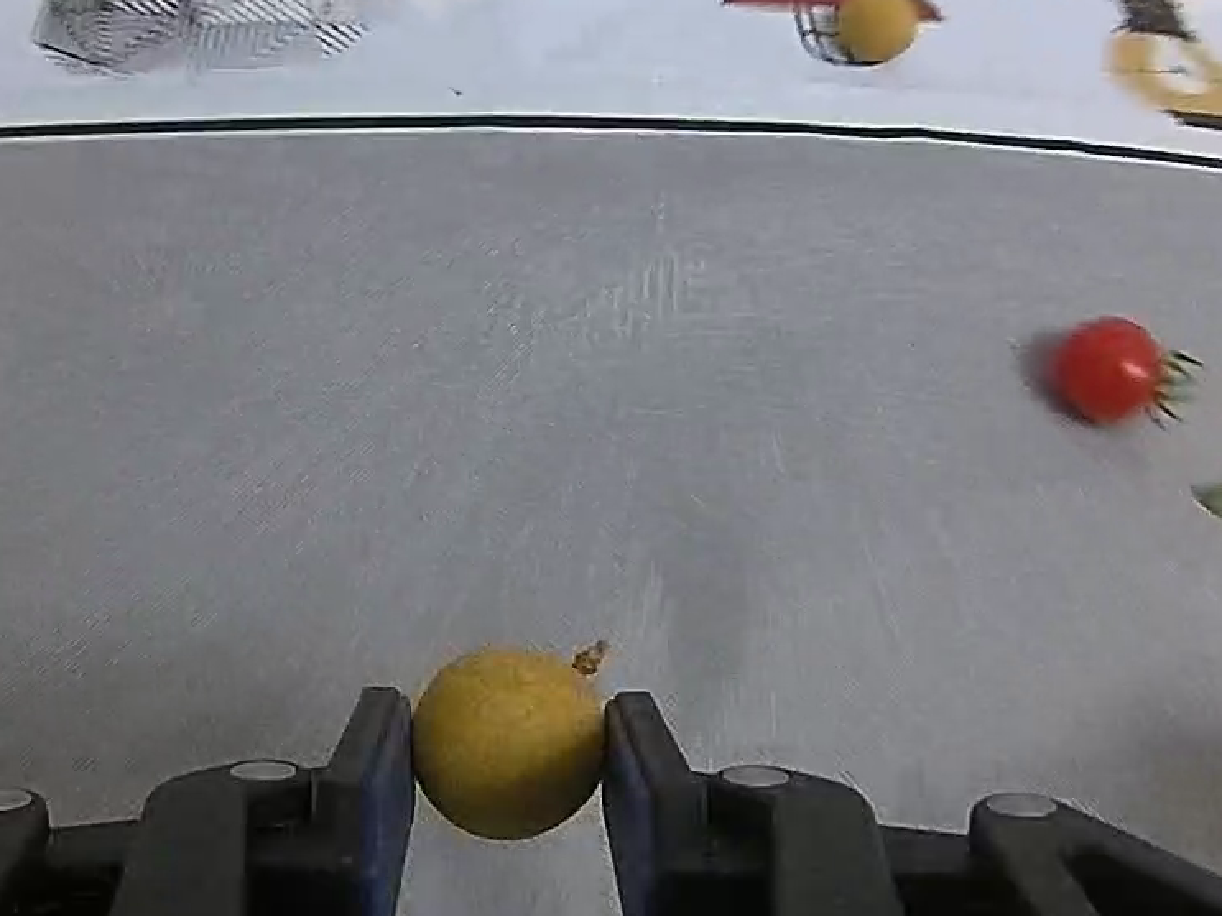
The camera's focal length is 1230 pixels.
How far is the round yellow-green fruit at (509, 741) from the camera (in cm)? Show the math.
Actual span ~ 2.2 cm
Endpoints: (509, 648), (509, 839)
Span in the image = 839 - 648 = 191 px
Distance = focal length * actual span / span in the image = 1230 * 2.2 / 191 = 14.2 cm
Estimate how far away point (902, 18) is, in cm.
39.2
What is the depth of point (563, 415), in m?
0.321
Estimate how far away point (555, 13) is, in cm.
39.5
